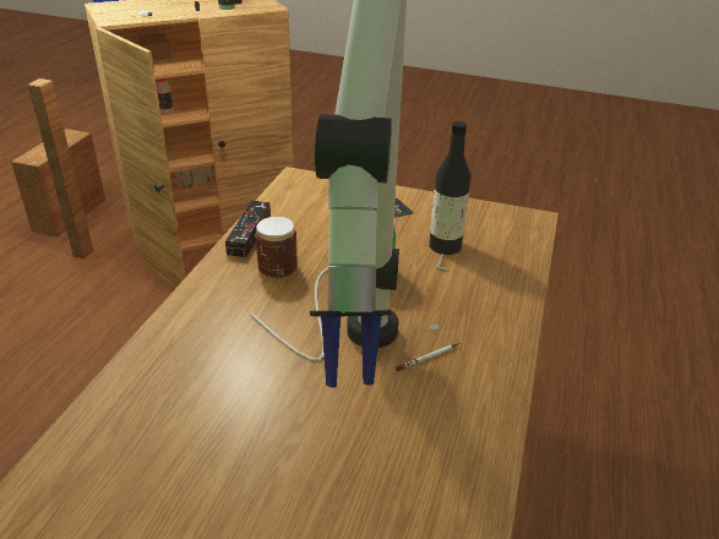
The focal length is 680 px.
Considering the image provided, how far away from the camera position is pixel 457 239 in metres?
1.524

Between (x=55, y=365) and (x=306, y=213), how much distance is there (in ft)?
3.685

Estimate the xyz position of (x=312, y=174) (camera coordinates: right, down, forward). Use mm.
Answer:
(-127, -259, 1846)

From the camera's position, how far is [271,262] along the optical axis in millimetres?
1424

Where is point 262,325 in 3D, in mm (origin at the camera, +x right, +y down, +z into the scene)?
(-188, 108, 1318)

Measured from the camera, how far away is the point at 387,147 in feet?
2.449

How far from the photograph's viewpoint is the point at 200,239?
2.844 m

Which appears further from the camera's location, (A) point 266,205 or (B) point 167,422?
(A) point 266,205

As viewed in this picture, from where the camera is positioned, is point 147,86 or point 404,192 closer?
point 404,192

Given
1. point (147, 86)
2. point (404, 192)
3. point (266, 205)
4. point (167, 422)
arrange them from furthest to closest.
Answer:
point (147, 86), point (404, 192), point (266, 205), point (167, 422)

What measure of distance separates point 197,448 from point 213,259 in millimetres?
534

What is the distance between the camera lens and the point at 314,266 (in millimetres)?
1491

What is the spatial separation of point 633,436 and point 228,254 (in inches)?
53.12

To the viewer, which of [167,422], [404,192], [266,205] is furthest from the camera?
[404,192]

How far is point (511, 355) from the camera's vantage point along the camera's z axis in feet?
4.161

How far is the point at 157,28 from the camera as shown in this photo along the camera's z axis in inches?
101.38

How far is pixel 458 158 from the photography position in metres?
1.423

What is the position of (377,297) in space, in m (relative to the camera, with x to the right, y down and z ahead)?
(0.033, 0.050, 1.227)

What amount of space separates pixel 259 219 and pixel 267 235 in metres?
0.193

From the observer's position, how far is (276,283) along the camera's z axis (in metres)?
1.436

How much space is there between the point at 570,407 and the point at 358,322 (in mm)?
1128

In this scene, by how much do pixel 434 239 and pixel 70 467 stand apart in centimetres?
87.1
